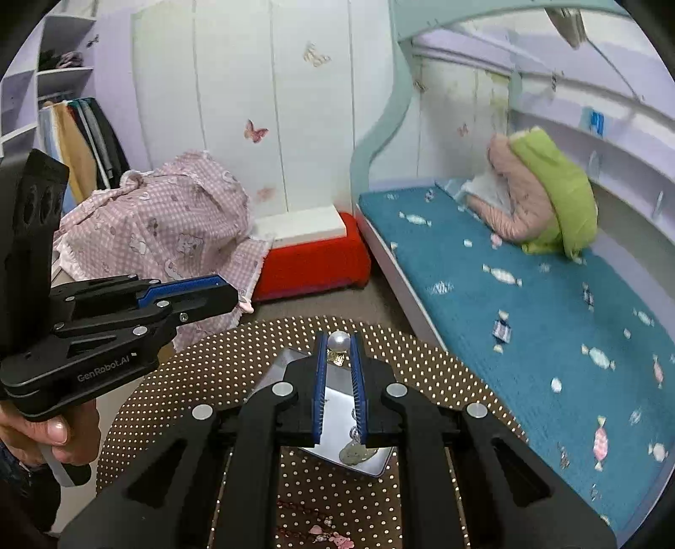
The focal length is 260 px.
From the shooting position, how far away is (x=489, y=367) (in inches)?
22.49

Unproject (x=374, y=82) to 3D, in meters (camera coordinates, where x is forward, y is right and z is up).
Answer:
(1.088, 0.197, 1.008)

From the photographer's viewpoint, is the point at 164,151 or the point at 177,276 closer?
the point at 177,276

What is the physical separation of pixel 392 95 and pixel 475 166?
2.463 ft

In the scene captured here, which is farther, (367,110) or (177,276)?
(367,110)

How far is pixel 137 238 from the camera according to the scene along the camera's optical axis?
1.936 feet

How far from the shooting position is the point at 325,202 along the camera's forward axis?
1.478 meters

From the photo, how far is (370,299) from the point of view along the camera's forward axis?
1.402 meters

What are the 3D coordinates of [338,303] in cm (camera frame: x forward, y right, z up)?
(139.6, 0.9, -15.2)

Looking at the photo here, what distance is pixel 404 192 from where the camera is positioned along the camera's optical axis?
56.70 inches

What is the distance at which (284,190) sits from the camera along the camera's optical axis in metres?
1.381

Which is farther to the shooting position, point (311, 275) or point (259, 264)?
point (311, 275)

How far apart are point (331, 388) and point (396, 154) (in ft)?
4.651

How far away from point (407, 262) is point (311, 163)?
773mm

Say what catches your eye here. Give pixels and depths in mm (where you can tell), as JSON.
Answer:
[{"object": "pearl earring", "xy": [340, 341], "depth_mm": 121}, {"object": "box", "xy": [337, 408]}]

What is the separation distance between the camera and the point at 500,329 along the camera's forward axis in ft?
2.165

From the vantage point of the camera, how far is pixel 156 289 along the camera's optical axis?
0.127m

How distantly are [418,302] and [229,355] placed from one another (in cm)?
64.9
